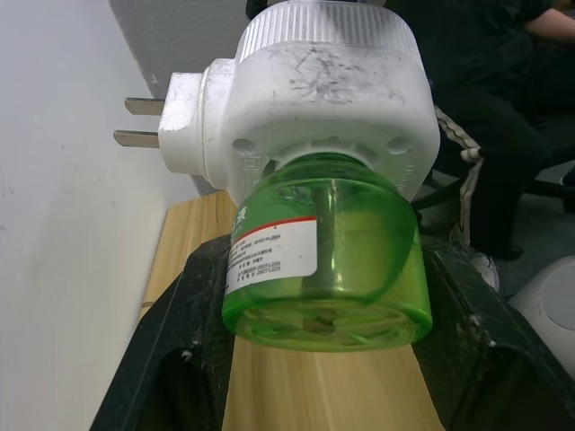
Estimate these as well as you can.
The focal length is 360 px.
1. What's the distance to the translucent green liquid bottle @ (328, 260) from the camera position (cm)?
5.9 centimetres
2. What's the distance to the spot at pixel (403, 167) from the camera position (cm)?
8.2 centimetres
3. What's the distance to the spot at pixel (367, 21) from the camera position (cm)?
8.2 centimetres
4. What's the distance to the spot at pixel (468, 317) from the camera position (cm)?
6.1 centimetres
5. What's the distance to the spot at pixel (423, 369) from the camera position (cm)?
7.5 centimetres
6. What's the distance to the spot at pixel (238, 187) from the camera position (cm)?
8.9 centimetres
